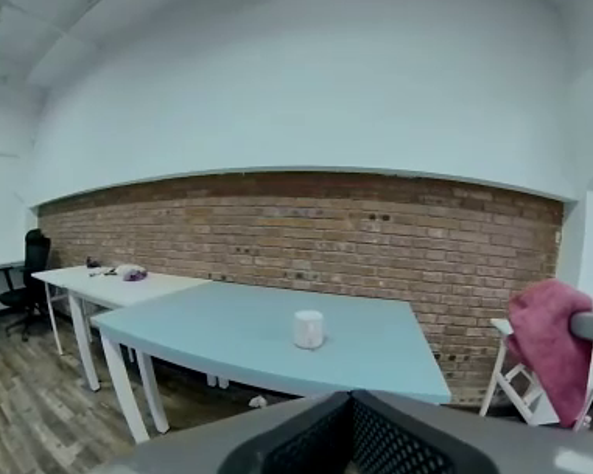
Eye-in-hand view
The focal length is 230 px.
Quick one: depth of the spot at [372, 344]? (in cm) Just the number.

62.8

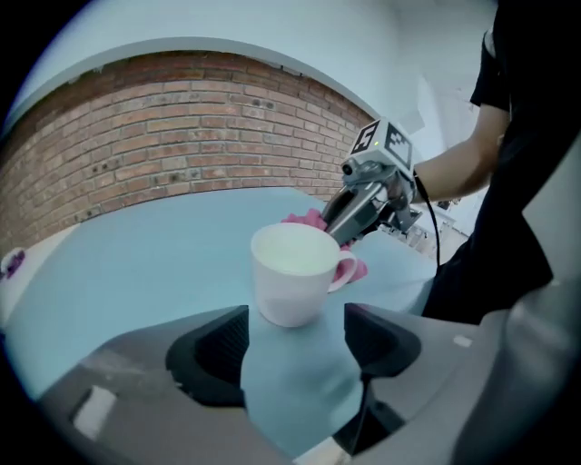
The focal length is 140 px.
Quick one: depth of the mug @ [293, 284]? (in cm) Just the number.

10.2

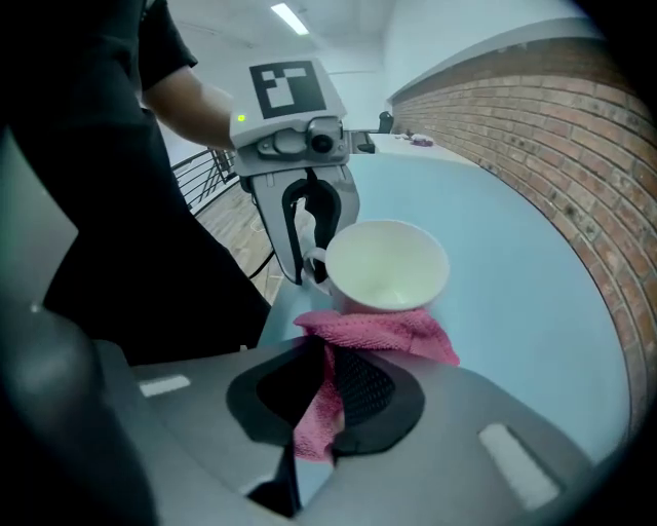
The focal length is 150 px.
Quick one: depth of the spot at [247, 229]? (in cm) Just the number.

166.8

